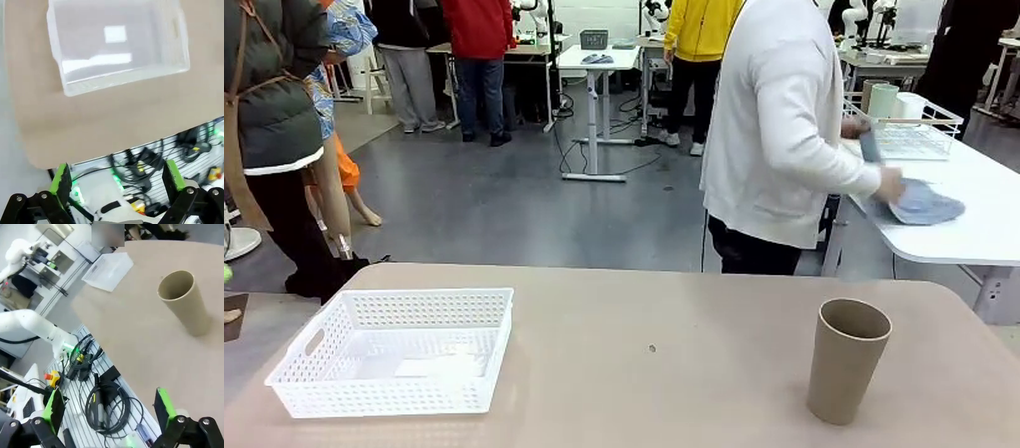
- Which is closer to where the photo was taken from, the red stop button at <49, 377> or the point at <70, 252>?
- Of the point at <70, 252> and the red stop button at <49, 377>, the one nearer the lens is the red stop button at <49, 377>.
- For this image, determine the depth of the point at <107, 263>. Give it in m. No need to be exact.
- Judging by eye, the point at <107, 263> is 1.0 metres from the camera.
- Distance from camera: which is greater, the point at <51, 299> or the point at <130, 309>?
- Of the two, the point at <51, 299> and the point at <130, 309>, the farther is the point at <51, 299>.
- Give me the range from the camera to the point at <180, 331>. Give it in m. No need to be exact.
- The point at <180, 331> is at a depth of 0.4 metres.
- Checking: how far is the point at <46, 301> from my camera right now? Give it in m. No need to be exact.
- The depth of the point at <46, 301> is 4.0 metres.
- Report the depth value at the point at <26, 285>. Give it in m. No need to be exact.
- The point at <26, 285> has a depth from the camera of 3.5 metres.
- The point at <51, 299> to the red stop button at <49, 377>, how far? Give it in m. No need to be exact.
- The vector from the point at <51, 299> to the red stop button at <49, 377> has a length of 3.5 metres.
